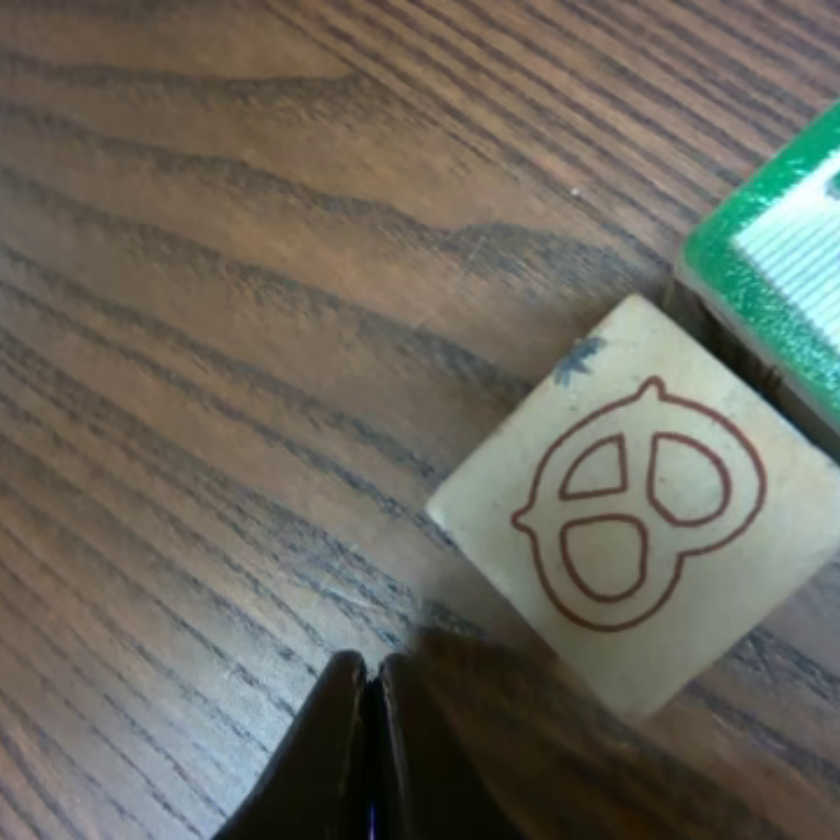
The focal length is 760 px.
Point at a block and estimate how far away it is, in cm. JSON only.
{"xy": [642, 509], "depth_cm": 7.0}
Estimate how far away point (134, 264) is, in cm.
12.6
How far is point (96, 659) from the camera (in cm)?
12.4
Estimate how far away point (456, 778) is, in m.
0.062
